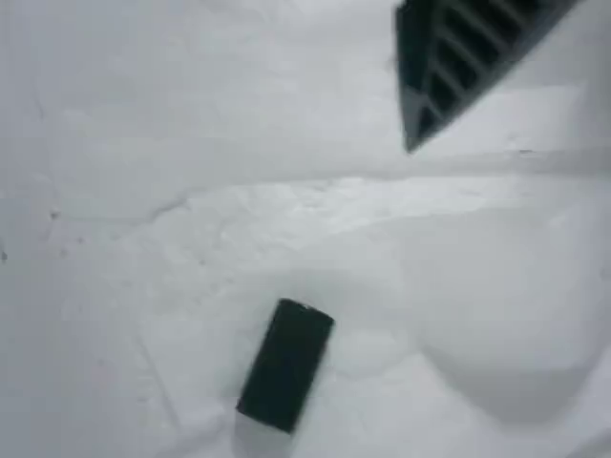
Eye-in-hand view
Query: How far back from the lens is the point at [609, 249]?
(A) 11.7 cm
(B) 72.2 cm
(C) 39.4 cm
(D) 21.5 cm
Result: (D) 21.5 cm
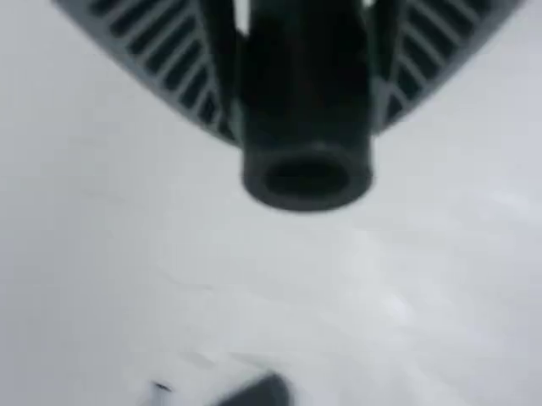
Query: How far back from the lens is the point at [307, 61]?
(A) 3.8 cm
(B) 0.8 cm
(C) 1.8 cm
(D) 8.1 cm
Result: (D) 8.1 cm
